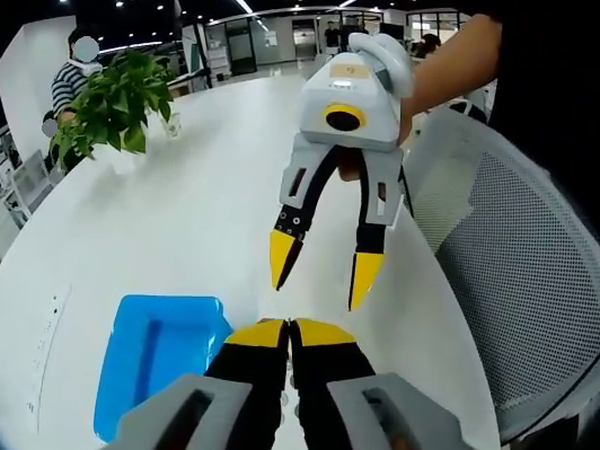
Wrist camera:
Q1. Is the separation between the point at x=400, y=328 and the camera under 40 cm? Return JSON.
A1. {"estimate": true}

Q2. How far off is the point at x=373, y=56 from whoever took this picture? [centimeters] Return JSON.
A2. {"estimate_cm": 12.8}

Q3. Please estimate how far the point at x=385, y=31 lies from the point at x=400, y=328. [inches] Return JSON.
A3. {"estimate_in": 222.4}

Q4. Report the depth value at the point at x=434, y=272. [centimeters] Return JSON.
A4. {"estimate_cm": 25.6}

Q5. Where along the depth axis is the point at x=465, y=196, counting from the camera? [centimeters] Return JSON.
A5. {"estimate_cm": 28.5}

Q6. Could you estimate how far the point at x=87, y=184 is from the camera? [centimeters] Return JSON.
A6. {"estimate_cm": 54.2}

